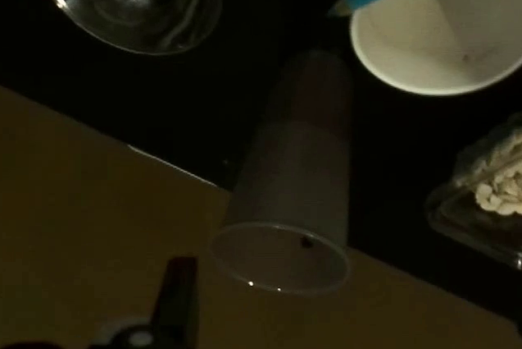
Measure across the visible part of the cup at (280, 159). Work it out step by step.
Real size ≈ 16.5 cm
Edge pixels: (279, 291), (281, 76)
Size in the image = √((281 − 279)² + (291 − 76)²) = 215 px
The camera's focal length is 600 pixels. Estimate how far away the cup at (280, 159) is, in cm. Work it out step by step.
Depth = focal length × real size / size in the image = 600 × 16.5 / 215 = 46.0 cm
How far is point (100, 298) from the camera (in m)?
0.547
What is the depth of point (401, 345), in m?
0.679
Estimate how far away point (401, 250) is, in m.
0.687
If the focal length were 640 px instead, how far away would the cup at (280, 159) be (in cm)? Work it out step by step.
Depth = focal length × real size / size in the image = 640 × 16.5 / 215 = 49.1 cm
